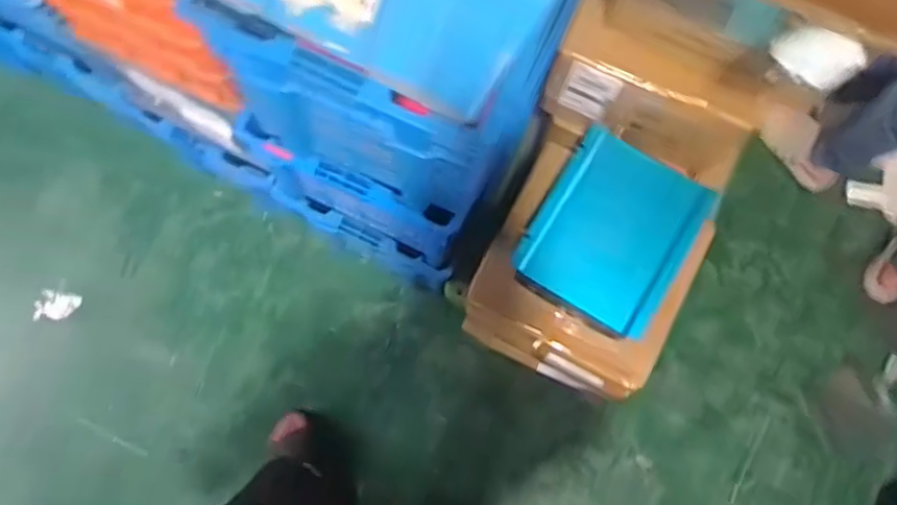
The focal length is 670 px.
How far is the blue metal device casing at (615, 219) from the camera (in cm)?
105.4
